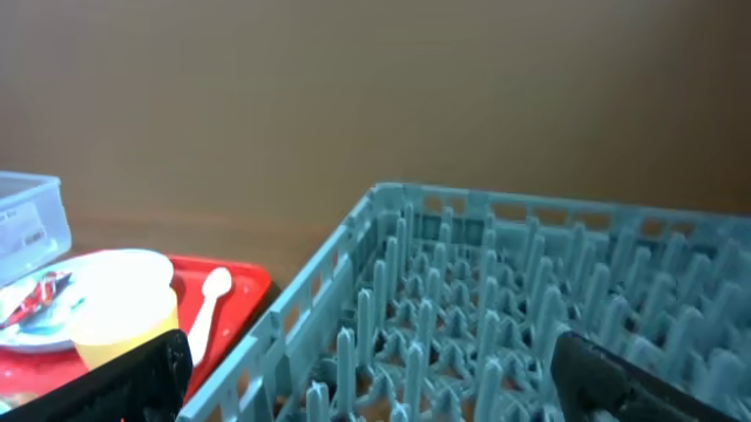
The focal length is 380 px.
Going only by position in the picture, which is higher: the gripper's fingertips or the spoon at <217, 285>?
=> In the picture, the spoon at <217, 285> appears higher than the gripper's fingertips.
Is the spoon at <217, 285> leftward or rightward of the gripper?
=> Left, I think.
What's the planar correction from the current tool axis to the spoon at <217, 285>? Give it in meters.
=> Move 0.195 meters left and 0.211 meters down.
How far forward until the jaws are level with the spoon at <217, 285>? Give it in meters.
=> 0.319 meters more.
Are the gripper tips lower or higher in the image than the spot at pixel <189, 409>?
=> The gripper tips are higher in the image.
